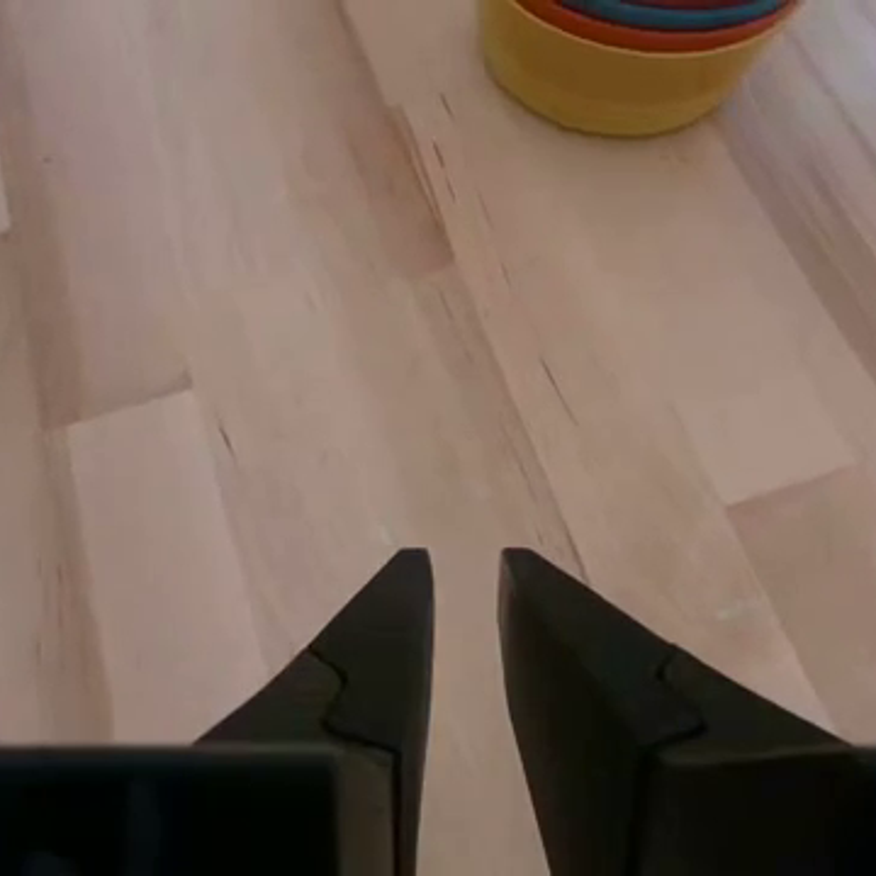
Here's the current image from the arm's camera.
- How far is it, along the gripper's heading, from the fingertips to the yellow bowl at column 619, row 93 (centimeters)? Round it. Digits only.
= 20
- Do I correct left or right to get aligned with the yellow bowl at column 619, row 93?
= right
